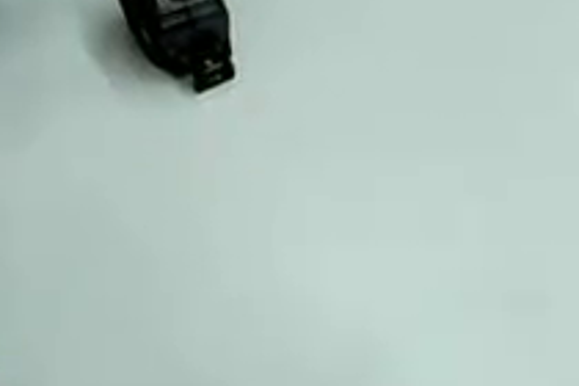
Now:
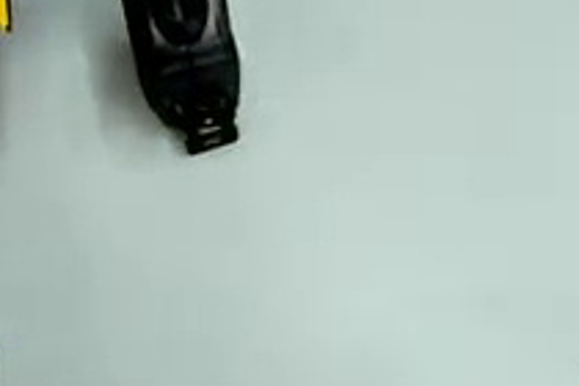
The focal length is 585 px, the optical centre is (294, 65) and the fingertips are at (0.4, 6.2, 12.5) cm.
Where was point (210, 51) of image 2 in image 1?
[203, 4]
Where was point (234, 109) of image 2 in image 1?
[229, 52]
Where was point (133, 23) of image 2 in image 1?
out of view
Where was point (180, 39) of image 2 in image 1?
out of view
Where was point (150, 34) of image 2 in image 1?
out of view
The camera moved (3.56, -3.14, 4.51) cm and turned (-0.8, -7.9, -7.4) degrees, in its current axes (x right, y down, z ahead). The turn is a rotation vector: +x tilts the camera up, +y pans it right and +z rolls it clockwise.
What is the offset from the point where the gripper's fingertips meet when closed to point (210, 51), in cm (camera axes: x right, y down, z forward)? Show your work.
In image 1: (203, 4)
Lens distortion: small
With the camera's turn undone = (203, 4) rotated by (0.8, 7.9, 7.4) degrees = (293, -9)
Shift in x = 293 - 210 = 83 px
Pixels from centre = 293 - 294 = -1 px
Depth = (focal length × move right - pixels from centre × move ahead) / shift = (585 × 3.56 - (-1) × 4.51) / 83 = (2082.6 - (-4.51)) / 83 = 2087.11 / 83 = 25.1 cm
Right of the camera = (x - centre x) × depth / focal length = (210 - 294) × 25.1 / 585 = -3.6 cm
Down from the camera = (y - centre y) × depth / focal length = (51 - 65) × 25.1 / 585 = -0.6 cm
From the fingertips = (right, down, depth) - fingertips = (-3.6, -0.6, 25.1) - (0.4, 6.2, 12.5) = (-4.0, -6.8, 12.6) cm
If I closed now, would that point be between the fingertips? no
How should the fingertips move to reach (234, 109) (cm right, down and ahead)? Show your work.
In image 1: (229, 52)
Lens distortion: small
With the camera's turn undone = (229, 52) rotated by (0.8, 7.9, 7.4) degrees = (312, 41)
Shift in x = 312 - 234 = 78 px
Pixels from centre = 312 - 294 = 18 px
Depth = (focal length × move right - pixels from centre × move ahead) / shift = (585 × 3.56 - 18 × 4.51) / 78 = (2082.6 - 81.18) / 78 = 2001.42 / 78 = 25.7 cm
Right of the camera = (x - centre x) × depth / focal length = (234 - 294) × 25.7 / 585 = -2.6 cm
Down from the camera = (y - centre y) × depth / focal length = (109 - 65) × 25.7 / 585 = 1.9 cm
From the fingertips = (right, down, depth) - fingertips = (-2.6, 1.9, 25.7) - (0.4, 6.2, 12.5) = (-3.0, -4.3, 13.2) cm
If I closed now, would that point be between the fingertips? no
